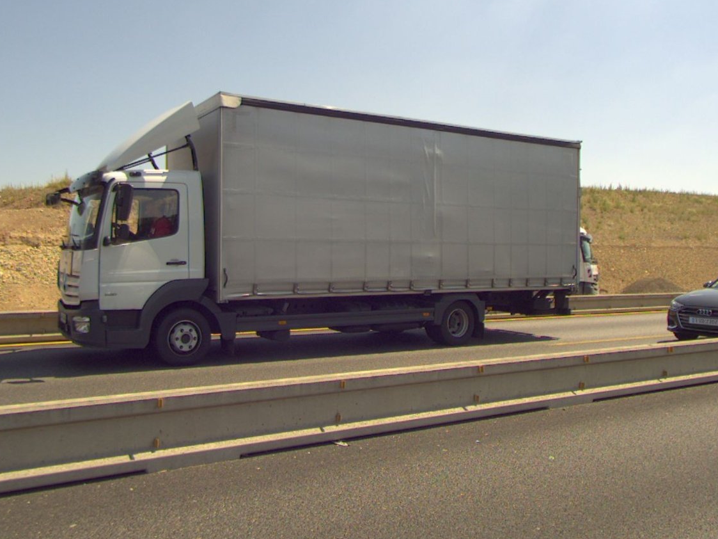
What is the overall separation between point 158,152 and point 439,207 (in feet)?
14.8

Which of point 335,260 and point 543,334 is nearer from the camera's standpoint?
point 335,260

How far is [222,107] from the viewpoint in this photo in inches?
333

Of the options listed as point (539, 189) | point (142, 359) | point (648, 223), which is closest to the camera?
point (142, 359)

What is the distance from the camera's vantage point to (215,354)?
8597mm

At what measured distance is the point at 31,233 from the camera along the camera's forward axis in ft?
115

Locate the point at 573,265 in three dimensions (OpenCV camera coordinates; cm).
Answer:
(407, -7, 1237)

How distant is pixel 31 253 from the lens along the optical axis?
34.0m

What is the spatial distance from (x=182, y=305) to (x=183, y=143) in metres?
2.10

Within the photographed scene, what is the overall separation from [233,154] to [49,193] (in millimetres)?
43940

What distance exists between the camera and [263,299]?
360 inches

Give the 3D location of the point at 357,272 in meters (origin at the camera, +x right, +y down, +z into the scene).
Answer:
(-0.05, 0.04, 9.68)

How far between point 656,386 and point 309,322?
4.53 m

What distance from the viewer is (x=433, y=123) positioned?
1035 cm

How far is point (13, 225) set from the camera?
115 ft

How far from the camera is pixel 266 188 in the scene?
343 inches

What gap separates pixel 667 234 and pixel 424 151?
69615mm

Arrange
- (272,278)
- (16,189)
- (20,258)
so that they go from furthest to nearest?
1. (16,189)
2. (20,258)
3. (272,278)

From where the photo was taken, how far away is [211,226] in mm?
8731

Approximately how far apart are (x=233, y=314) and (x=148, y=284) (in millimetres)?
1281

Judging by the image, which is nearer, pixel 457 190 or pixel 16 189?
pixel 457 190

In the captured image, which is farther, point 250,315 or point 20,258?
point 20,258

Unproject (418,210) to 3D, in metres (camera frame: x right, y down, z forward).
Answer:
(0.94, -0.92, 10.22)
